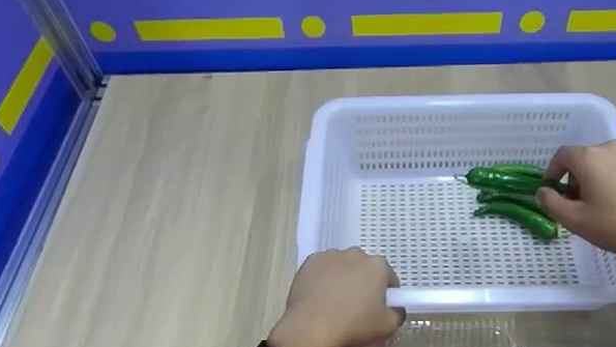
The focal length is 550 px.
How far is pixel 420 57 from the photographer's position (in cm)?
84.0

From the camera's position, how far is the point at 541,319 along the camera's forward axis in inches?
21.90

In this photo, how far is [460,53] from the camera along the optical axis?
83.0 cm

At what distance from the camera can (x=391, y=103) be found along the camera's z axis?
642 millimetres

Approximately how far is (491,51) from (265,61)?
1.143 feet

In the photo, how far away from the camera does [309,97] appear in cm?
83.2

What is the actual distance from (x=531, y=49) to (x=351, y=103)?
34.3 centimetres

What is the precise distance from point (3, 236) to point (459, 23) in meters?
0.686

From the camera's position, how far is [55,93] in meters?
0.890

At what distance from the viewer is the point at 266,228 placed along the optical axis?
26.95 inches

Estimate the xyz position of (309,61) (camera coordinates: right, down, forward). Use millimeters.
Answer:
(6, -171, 873)

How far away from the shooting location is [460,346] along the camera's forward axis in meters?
0.542

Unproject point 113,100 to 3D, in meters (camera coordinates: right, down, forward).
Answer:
(-0.280, -0.104, 0.867)

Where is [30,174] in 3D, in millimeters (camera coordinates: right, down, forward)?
(-377, 5, 822)

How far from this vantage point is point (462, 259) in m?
0.607
